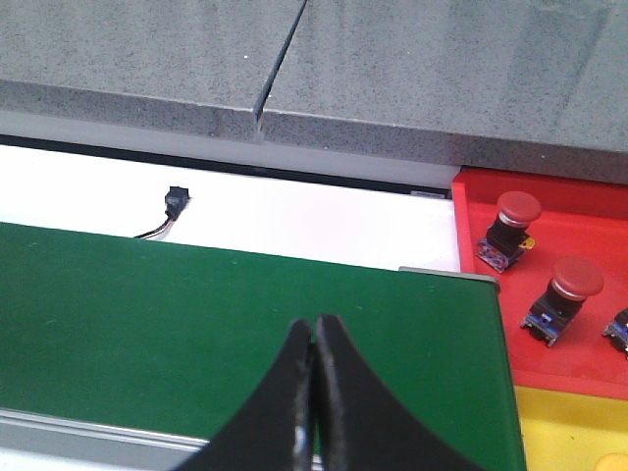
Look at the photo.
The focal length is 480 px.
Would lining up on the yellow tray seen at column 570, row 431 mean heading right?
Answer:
yep
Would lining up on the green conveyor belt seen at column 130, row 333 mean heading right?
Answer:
nope
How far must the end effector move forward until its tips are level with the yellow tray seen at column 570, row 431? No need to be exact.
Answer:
The yellow tray seen at column 570, row 431 lies ahead of the gripper tips, along the gripper axis, by 19 cm.
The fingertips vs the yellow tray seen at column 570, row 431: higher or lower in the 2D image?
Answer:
In the 2D image, the fingertips appear higher than the yellow tray seen at column 570, row 431.
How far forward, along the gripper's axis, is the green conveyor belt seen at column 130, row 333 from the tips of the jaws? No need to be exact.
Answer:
In the pointing direction, the distance still to close between the jaws and the green conveyor belt seen at column 130, row 333 is 19 cm.
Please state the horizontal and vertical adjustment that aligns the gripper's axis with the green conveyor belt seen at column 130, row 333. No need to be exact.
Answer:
The alignment correction needed for the green conveyor belt seen at column 130, row 333 in the gripper's own frame is 13 cm left and 12 cm down.
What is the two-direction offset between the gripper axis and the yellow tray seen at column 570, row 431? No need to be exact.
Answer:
The sideways and vertical offset from the gripper's axis to the yellow tray seen at column 570, row 431 is 19 cm right and 20 cm down.
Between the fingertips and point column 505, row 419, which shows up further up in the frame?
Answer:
The fingertips are further up in the frame.
